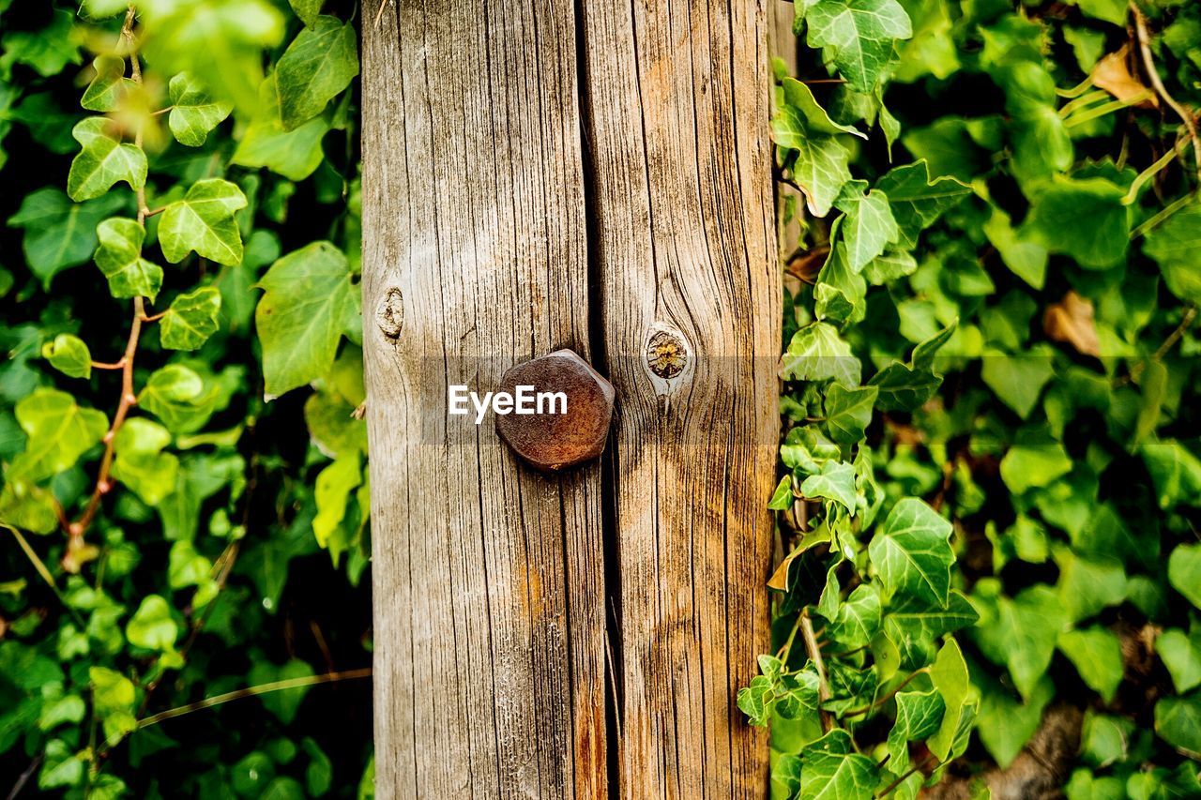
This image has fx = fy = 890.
Would the hexagonal nut at (x=558, y=428) go between two walls 16 mm apart? True or false?
false
What's the range from the camera to the hexagonal nut at (x=558, y=428) (millimeters)? No need to be exact. Digits only.
264
